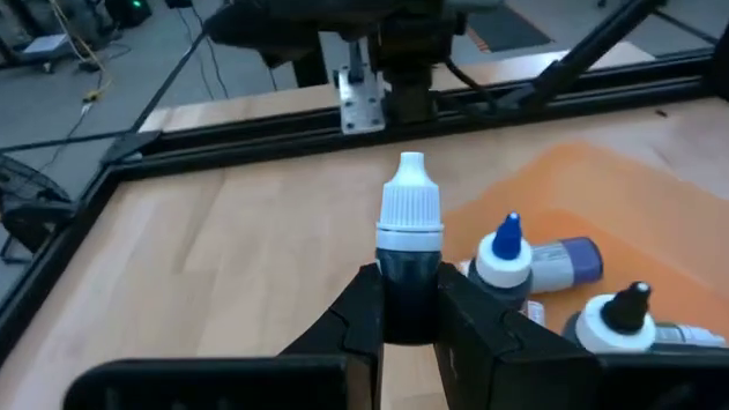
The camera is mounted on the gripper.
> Depth check: which is nearer the camera, the point at (29, 103) or the point at (140, 253)?
point at (140, 253)
> Work out how far the point at (471, 94) is from the point at (288, 220). Measure in m. Leave out the unit.
0.27
> How far does the camera sit from the point at (140, 116)? Measure in m. Leave out the unit.
2.50
> How far does the camera sit from the point at (471, 94)? Measure in m. Leave out the unit.
0.46
